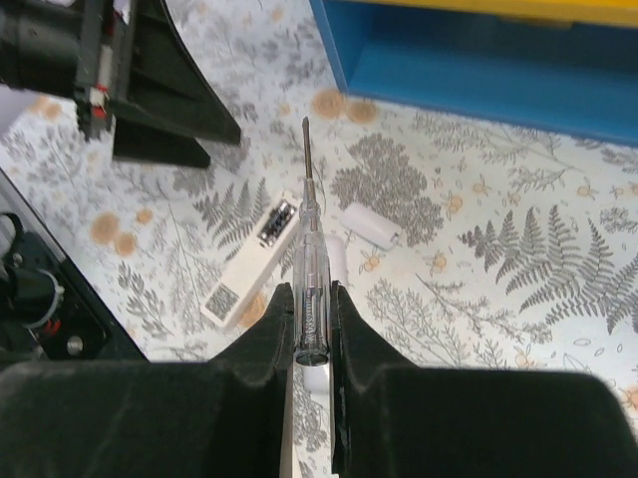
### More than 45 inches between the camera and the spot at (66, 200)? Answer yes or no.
No

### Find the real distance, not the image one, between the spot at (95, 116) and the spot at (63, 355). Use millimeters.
309 millimeters

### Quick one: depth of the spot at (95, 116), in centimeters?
24.3 centimeters

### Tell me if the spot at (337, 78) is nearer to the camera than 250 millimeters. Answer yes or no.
No

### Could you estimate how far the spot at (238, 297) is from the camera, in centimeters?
37.7 centimeters

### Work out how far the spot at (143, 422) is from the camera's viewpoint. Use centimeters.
3.1 centimeters

